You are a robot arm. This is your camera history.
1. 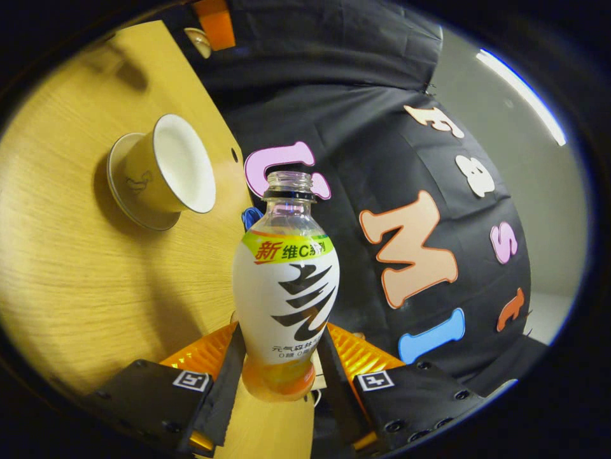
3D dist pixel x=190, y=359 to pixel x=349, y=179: 26 inches
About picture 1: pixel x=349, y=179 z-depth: 25 inches
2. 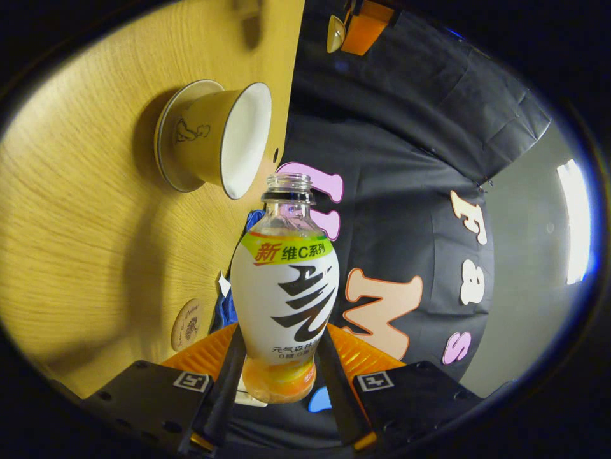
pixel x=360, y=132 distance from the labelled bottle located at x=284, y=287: 35 inches
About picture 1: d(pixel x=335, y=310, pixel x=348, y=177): 18 inches
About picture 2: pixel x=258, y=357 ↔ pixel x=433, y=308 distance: 29 inches
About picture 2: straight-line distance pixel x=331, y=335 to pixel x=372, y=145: 34 inches
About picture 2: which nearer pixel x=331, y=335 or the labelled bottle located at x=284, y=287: the labelled bottle located at x=284, y=287
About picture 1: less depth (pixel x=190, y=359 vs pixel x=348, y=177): pixel x=190, y=359
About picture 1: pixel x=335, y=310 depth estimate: 20 inches
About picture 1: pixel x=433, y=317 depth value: 18 inches
